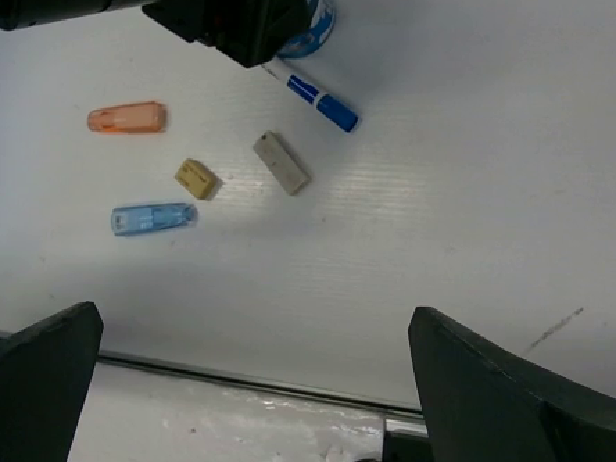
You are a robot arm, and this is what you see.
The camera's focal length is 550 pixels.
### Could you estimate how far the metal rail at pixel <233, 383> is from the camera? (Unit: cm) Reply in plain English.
In this image, the depth of the metal rail at pixel <233, 383> is roughly 46.6 centimeters.

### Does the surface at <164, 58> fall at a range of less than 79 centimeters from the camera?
yes

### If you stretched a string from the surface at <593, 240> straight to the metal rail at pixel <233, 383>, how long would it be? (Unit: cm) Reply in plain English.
As the crow flies, the surface at <593, 240> to the metal rail at pixel <233, 383> is 29.8 centimeters.

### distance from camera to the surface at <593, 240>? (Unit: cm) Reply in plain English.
In camera coordinates, the surface at <593, 240> has a depth of 37.0 centimeters.

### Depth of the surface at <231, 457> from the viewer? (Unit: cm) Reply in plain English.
From where the picture was taken, the surface at <231, 457> is about 46.3 centimeters away.

